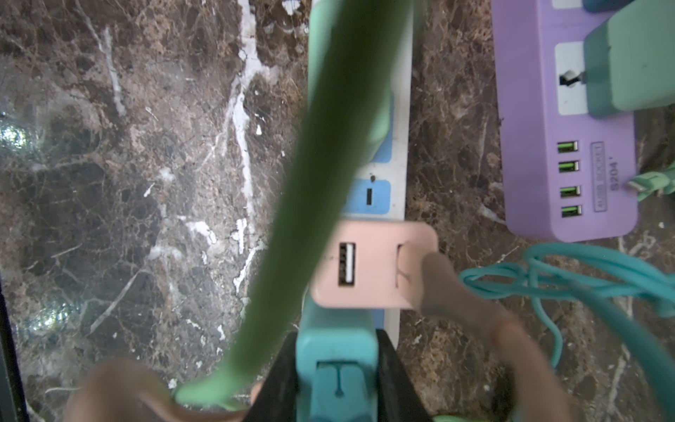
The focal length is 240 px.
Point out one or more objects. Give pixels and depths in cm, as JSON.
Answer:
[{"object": "teal plug", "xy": [336, 365], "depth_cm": 6.8}]

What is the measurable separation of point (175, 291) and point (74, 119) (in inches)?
4.37

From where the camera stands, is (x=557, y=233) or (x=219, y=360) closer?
(x=557, y=233)

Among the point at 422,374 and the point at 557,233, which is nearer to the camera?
the point at 557,233

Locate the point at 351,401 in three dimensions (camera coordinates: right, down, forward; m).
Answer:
(0.003, 0.046, 0.061)

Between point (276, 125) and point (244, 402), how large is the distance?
0.523 feet

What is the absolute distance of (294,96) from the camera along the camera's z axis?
0.14 m

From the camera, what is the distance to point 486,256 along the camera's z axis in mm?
152

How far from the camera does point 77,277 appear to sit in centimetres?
14.0

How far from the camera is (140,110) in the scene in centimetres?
13.9

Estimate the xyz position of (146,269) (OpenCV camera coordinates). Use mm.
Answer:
(-115, 34, 142)

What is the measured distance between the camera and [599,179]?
12.2 centimetres

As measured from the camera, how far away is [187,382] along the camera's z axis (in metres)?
0.14

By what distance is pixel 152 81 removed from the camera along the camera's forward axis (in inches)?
5.45

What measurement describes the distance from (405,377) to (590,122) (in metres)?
0.15

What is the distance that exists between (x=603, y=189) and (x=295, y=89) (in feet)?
0.57

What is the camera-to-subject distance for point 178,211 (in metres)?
0.14
